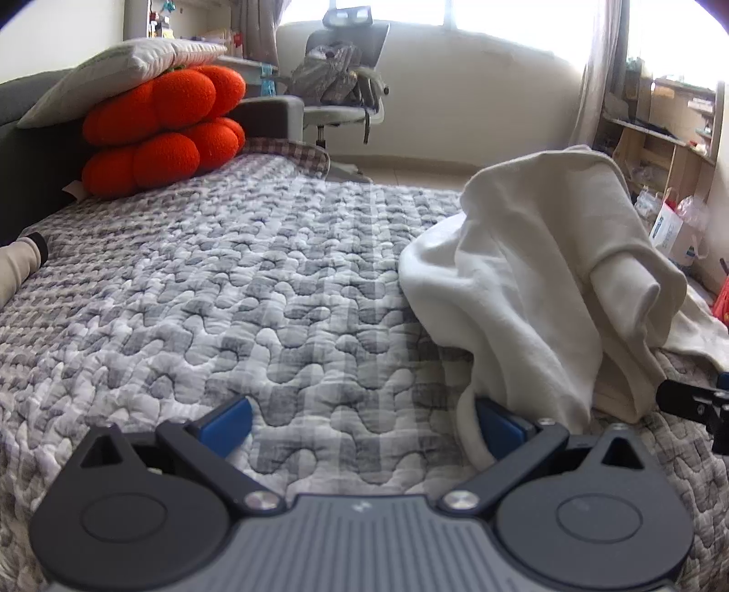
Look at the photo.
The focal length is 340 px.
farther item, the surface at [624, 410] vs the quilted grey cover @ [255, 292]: The quilted grey cover @ [255, 292]
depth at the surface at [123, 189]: 46 centimeters
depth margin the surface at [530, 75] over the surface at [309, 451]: 151 centimeters
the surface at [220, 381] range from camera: 15 centimeters
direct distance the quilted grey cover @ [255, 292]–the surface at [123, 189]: 48 centimeters
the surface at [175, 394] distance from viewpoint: 14 centimeters
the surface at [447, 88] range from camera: 178 centimeters
